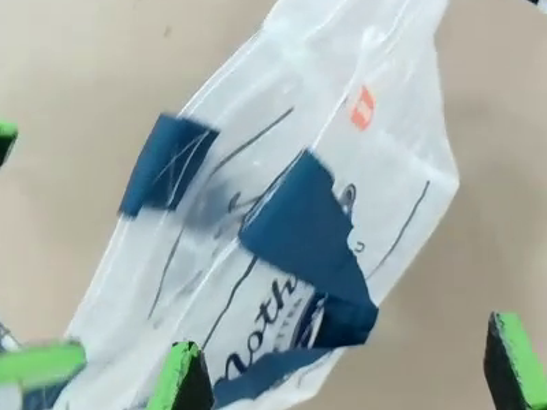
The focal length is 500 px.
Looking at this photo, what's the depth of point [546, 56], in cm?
Roughly 37.9 cm from the viewpoint.
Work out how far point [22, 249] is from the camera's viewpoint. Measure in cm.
About 58.6 cm from the camera.
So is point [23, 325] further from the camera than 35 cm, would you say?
yep
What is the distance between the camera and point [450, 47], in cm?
41.2 cm.
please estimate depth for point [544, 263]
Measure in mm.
It's roughly 376 mm from the lens.
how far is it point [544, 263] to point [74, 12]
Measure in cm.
Estimated: 60.1 cm.
